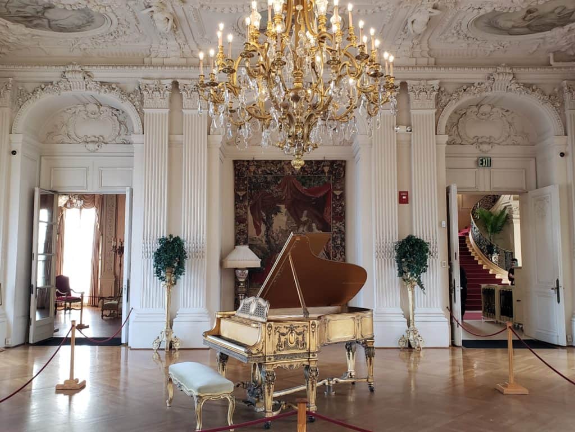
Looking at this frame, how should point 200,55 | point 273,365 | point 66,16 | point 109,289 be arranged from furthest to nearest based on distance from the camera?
point 109,289
point 66,16
point 200,55
point 273,365

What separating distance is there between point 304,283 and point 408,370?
2099mm

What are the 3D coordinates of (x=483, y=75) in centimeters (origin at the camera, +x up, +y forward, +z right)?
(233, 787, 327)

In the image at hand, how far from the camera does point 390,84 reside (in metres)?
4.66

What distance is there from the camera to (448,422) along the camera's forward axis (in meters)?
3.92

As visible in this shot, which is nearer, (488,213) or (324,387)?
(324,387)

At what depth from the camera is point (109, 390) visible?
4.93m

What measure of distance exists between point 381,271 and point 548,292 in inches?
115

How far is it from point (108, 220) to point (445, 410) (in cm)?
1267

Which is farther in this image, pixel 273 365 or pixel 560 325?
pixel 560 325

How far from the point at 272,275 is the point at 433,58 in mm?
5504

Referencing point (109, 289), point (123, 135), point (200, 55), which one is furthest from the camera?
point (109, 289)

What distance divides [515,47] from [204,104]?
5204 mm

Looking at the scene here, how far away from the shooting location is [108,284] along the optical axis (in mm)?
14297

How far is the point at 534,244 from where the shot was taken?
8328 mm

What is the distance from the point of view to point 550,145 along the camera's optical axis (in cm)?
795

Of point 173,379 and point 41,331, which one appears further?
point 41,331

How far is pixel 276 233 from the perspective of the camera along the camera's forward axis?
342 inches

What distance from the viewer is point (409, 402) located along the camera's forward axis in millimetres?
4488

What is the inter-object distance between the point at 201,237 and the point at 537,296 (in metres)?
5.86

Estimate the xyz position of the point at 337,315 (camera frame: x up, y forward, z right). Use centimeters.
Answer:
(-95, 450, 48)

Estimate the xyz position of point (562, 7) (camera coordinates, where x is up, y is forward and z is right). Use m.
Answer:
(2.98, 6.76, 3.93)

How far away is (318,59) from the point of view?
4.44m
